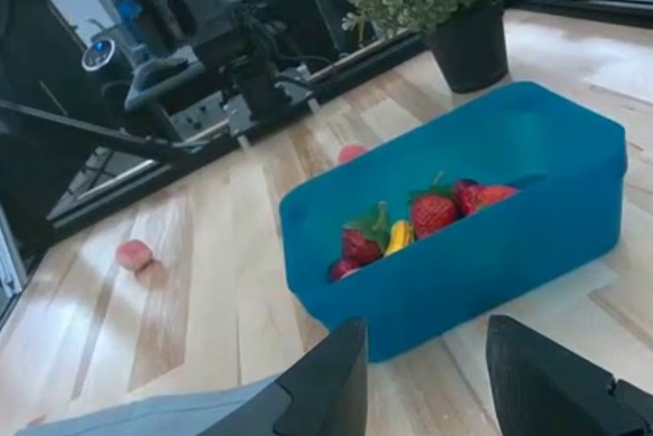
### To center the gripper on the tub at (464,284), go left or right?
right

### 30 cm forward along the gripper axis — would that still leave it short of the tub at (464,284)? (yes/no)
no

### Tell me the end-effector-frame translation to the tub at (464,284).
3.4 cm to the right, then 5.5 cm down, then 14.5 cm forward

